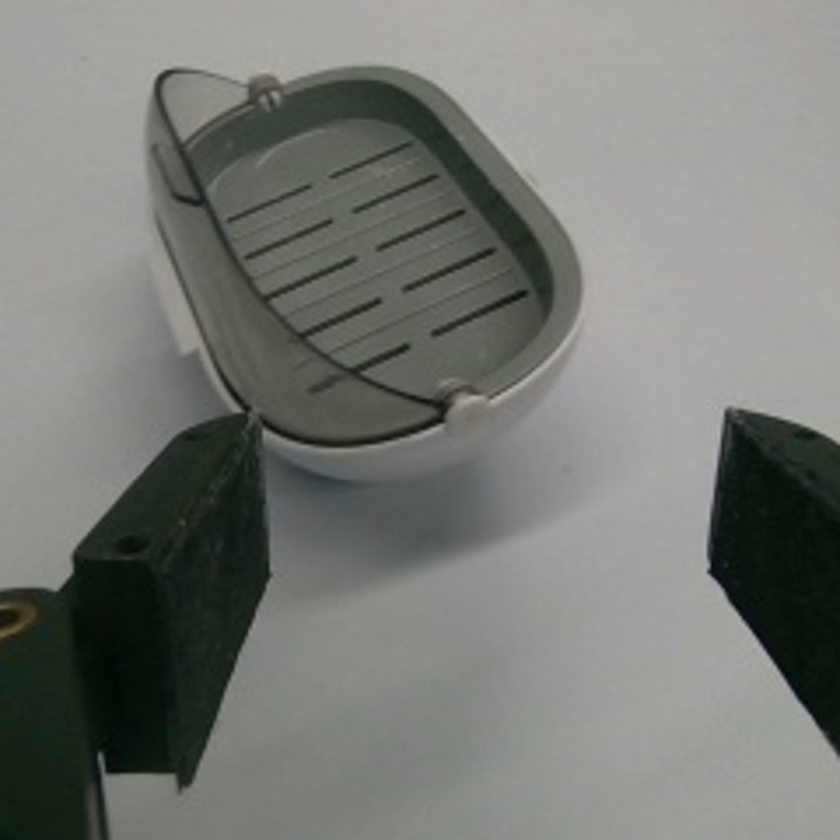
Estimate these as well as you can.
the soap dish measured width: 10.4 cm
